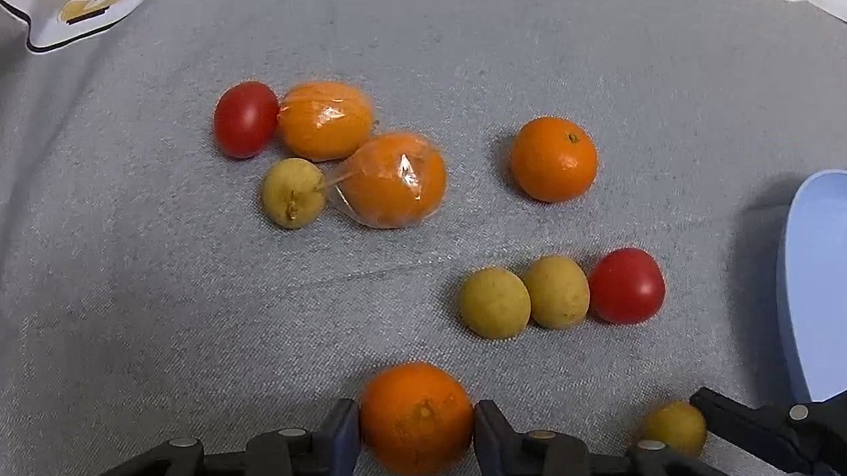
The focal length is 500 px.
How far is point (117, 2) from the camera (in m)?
0.248
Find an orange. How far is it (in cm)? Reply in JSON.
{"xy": [417, 412], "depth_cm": 13.8}
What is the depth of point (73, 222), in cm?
19.3
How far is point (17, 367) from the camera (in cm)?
16.9
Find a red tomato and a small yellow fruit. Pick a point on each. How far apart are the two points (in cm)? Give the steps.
Red tomato: at (626, 282), depth ≈ 18.6 cm
Small yellow fruit: at (558, 288), depth ≈ 18.3 cm
Gap across the image ≈ 2.9 cm
Depth gap = 18.6 - 18.3 = 0.3 cm
Distance = √(gap across the image² + depth gap²) = √(2.9² + 0.3²) = 2.9 cm
